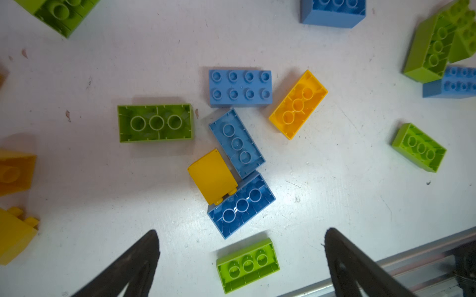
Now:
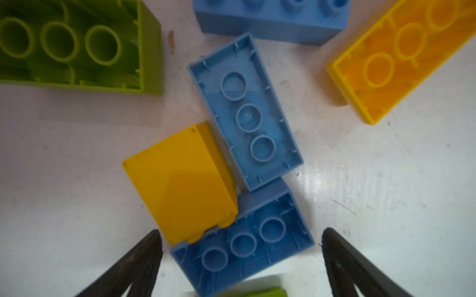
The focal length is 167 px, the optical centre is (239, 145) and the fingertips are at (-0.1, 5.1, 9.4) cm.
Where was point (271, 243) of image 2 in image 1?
[255, 202]
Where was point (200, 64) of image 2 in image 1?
[213, 123]
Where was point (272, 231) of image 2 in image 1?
[255, 196]
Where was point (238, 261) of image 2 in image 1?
[240, 215]
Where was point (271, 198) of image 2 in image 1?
[252, 178]
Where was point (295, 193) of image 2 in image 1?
[266, 179]
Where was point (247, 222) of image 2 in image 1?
[242, 193]
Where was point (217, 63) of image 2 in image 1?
[220, 121]
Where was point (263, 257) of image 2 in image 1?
[252, 210]
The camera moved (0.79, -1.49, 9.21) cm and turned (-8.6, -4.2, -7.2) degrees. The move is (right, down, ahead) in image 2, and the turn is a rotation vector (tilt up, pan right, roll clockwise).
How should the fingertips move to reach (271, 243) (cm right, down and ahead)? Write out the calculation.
In image 1: (255, 202)
Lens distortion: small
Without the rotation = (255, 202) rotated by (8.6, 4.2, 7.2) degrees = (261, 178)
Disparity in y = 178 − 243 = -65 px
Pixels from centre = 178 − 145 = 33 px
Depth = (focal length × move down − pixels from centre × move ahead) ÷ disparity = (167 × (-1.49) − 33 × 9.21) ÷ (-65) = (-248.83 − 303.93) ÷ (-65) = -552.76 ÷ (-65) = 8.5 cm
Right of the camera ≈ 1.6 cm
Down from the camera ≈ 4.7 cm
Offset = (right, down, depth) − fingertips = (1.6, 4.7, 8.5) − (-0.1, 5.1, 9.4) = (1.7, -0.4, -0.9) cm
Would the fingertips close on that exact spot? yes
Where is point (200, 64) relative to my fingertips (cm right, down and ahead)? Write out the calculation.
In image 1: (213, 123)
Lens distortion: small, but non-square pixels can throw off triangulation
Depth by eye ≈ 7.6 cm
Right of the camera ≈ -1.8 cm
Down from the camera ≈ -3.5 cm
Offset = (right, down, depth) − fingertips = (-1.8, -3.5, 7.6) − (-0.1, 5.1, 9.4) = (-1.7, -8.6, -1.8) cm
Would the fingertips close on that exact spot? no
